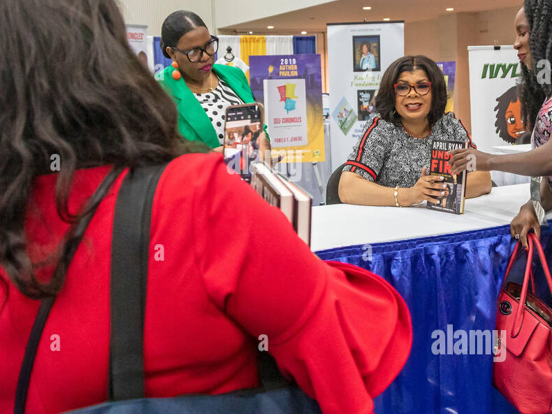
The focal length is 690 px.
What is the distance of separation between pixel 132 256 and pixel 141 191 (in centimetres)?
7

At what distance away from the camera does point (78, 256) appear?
2.53ft

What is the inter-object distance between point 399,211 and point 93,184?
193 centimetres

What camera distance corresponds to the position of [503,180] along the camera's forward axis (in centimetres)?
461

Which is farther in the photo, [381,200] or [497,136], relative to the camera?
[497,136]

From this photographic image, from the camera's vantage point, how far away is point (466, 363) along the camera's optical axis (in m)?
2.09

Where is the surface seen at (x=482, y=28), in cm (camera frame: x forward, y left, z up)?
(1473, -443, 383)

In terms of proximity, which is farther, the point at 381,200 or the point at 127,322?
the point at 381,200

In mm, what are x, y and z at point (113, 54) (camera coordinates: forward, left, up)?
(815, 195, 183)

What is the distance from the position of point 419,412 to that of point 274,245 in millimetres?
1512

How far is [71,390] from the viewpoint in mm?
802

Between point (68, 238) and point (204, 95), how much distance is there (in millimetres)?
2347

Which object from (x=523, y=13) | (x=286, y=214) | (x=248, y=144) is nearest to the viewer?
(x=286, y=214)

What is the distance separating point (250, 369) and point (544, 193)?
1645 mm

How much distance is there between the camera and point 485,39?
14749 mm

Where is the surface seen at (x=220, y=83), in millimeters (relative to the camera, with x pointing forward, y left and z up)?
(3184, 258, 576)

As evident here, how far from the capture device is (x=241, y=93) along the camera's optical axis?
3.23 meters

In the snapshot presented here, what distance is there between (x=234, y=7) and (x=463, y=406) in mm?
14030

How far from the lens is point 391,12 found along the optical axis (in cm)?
1362

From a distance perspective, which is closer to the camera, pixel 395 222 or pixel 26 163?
pixel 26 163

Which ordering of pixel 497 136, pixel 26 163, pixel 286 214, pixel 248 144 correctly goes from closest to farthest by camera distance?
pixel 26 163
pixel 286 214
pixel 248 144
pixel 497 136

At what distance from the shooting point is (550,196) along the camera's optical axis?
7.31 feet

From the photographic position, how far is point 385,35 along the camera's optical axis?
18.3 ft
